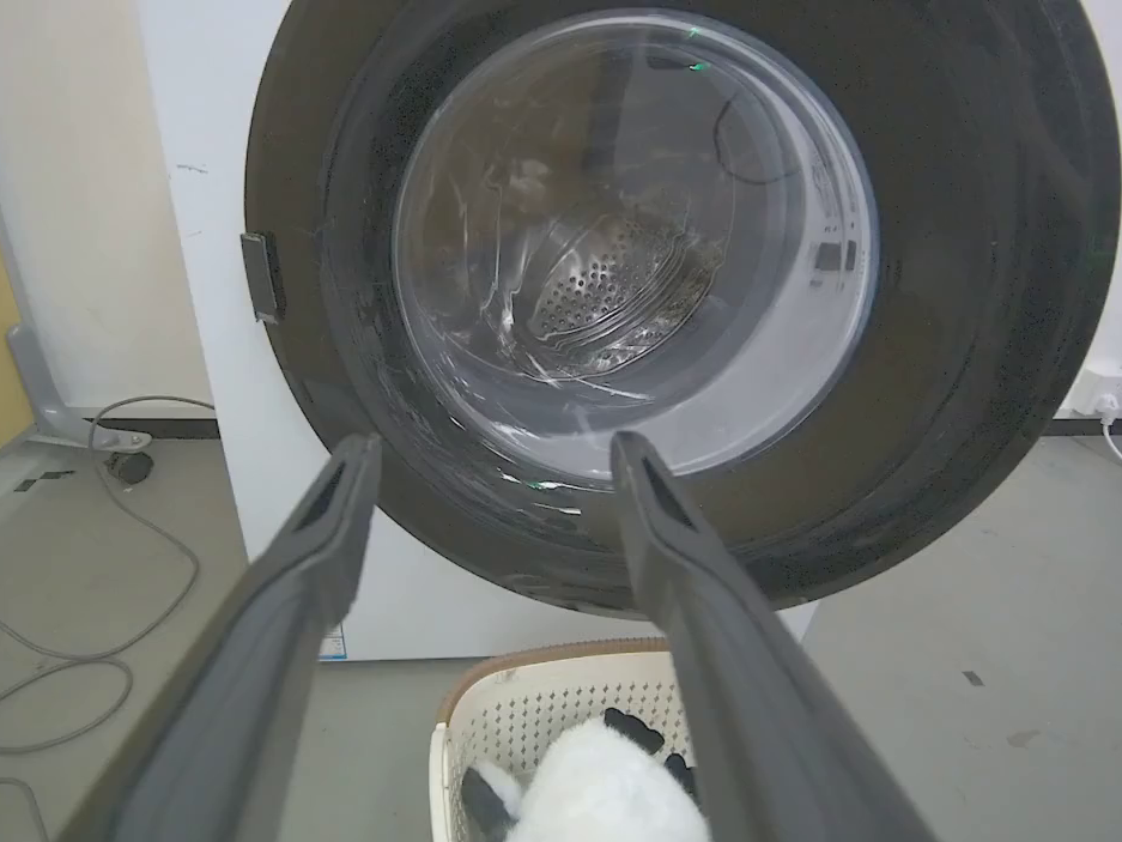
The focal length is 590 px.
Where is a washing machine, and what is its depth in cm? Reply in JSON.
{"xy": [705, 223], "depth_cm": 47.0}
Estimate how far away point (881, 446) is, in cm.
39.4
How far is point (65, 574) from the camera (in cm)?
77.8
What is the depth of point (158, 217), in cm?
89.6
